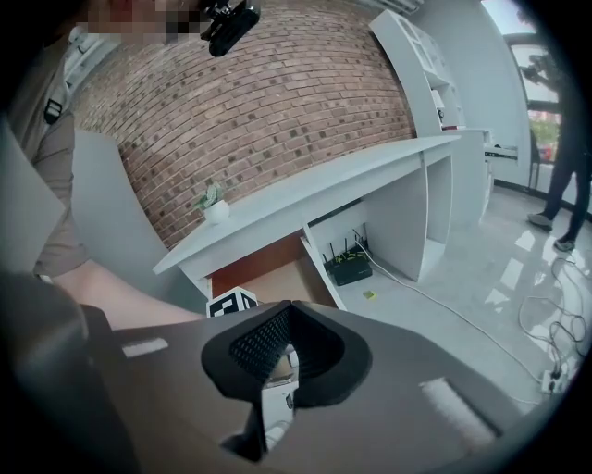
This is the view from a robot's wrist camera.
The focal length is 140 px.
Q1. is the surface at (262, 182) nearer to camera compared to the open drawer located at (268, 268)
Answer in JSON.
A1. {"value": false}

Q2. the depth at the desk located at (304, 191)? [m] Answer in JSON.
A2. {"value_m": 0.242}

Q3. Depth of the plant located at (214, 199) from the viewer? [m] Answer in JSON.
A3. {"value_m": 0.268}

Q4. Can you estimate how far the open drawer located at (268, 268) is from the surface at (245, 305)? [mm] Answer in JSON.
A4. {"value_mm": 225}

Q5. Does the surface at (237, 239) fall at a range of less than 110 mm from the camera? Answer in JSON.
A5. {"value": false}

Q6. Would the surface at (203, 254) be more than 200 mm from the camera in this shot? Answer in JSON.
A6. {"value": true}

